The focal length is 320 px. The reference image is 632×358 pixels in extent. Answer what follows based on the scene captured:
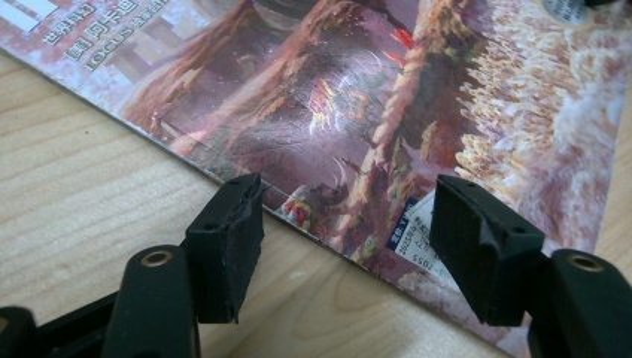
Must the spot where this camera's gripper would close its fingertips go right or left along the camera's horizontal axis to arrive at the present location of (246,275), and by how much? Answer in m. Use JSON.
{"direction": "left", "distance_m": 0.027}

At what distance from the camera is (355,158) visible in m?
0.11

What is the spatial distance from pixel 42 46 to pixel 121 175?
6.1 centimetres

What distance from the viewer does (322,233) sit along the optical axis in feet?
0.35

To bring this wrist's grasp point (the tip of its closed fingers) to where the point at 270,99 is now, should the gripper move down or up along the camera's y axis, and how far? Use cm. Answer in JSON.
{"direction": "up", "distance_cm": 3.7}

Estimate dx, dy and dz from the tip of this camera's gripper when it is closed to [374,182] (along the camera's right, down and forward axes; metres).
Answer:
(0.011, -0.006, 0.001)

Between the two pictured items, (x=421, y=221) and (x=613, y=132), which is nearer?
(x=421, y=221)

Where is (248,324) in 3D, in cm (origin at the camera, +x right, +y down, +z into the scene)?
(-2.0, 4.4, 9.7)

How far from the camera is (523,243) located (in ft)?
0.21

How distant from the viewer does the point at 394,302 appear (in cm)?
10.5

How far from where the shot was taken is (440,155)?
107 mm

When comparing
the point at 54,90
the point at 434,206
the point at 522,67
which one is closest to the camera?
the point at 434,206

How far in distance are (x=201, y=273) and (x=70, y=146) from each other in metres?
0.08

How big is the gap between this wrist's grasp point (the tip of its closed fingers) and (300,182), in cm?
1.6

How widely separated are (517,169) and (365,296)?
68mm

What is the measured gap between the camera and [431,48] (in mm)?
130

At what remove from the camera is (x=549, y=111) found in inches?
5.02

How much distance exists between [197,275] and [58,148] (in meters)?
0.08

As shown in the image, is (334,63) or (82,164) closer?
(82,164)

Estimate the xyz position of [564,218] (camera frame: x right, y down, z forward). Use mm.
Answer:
(81, 13, 105)

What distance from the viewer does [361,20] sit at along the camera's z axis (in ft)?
0.41

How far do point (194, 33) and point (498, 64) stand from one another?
124mm

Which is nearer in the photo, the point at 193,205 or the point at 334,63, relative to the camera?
the point at 193,205

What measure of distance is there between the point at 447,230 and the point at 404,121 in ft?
0.14

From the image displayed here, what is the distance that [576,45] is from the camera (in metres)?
0.15

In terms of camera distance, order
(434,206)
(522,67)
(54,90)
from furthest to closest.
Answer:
(522,67), (54,90), (434,206)

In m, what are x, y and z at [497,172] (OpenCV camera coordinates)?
(0.061, -0.002, 0.108)
